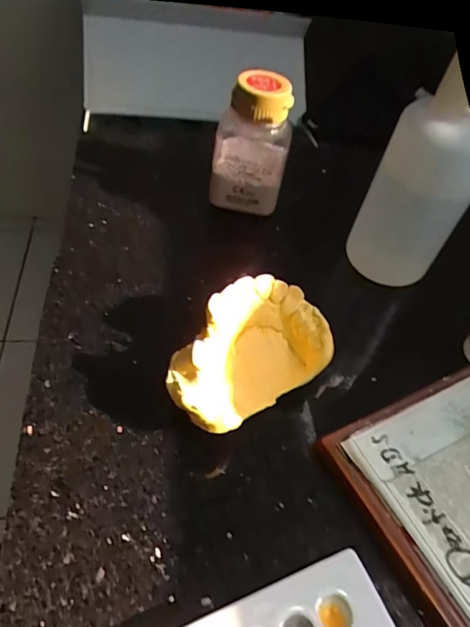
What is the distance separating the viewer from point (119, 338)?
214 mm

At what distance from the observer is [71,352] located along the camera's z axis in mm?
209

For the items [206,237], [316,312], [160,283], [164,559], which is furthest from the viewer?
[206,237]

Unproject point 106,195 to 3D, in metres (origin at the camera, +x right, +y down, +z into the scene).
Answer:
(-0.076, -0.070, 0.277)

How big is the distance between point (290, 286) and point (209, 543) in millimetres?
105

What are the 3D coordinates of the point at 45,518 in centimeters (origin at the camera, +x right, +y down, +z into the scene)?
(-6.5, 7.1, 16.2)

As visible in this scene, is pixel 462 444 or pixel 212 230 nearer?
pixel 462 444

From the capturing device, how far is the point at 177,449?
184mm

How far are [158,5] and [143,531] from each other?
570 mm

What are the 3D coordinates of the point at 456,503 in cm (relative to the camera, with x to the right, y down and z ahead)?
(8.1, 7.0, 17.3)

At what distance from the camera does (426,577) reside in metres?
0.159

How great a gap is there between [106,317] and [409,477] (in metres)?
0.147

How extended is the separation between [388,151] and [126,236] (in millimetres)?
143

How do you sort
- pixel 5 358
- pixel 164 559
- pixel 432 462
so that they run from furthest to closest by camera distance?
pixel 5 358 → pixel 432 462 → pixel 164 559

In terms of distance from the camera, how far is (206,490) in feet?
0.577

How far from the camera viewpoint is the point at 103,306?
8.92 inches

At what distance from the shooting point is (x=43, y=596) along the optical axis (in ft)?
0.486

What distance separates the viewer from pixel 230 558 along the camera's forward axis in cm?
15.9

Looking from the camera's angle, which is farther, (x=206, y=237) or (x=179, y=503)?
(x=206, y=237)

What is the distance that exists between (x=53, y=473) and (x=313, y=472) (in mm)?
99

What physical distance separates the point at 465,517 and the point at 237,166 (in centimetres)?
19.9

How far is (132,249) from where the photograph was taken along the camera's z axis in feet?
0.838

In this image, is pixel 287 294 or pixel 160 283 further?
pixel 160 283
